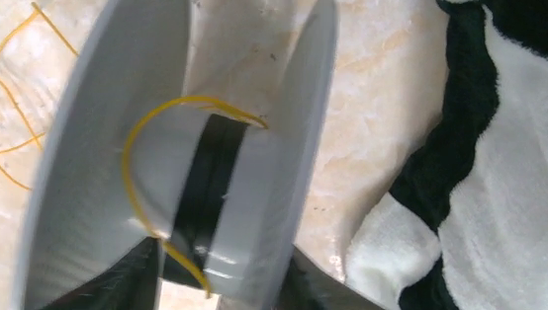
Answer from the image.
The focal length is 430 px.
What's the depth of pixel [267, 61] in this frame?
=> 27.3 cm
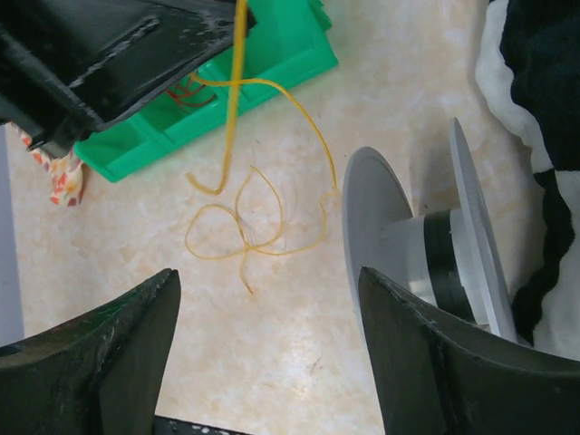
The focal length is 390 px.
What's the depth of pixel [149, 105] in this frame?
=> 48.0 cm
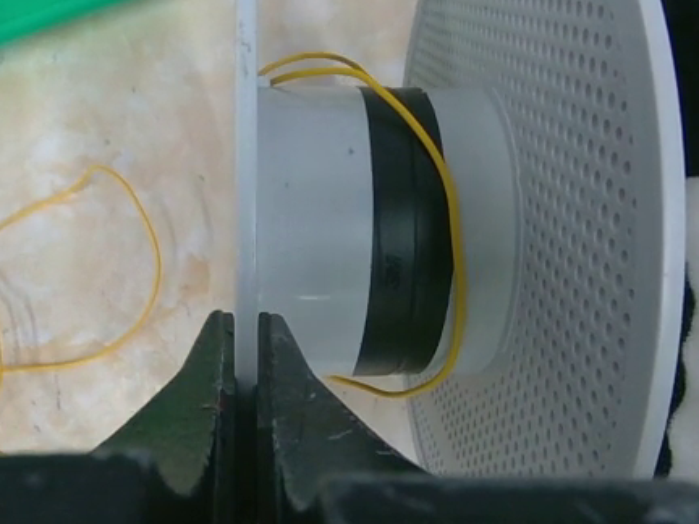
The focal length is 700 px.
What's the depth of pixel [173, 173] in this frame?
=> 32.4 cm
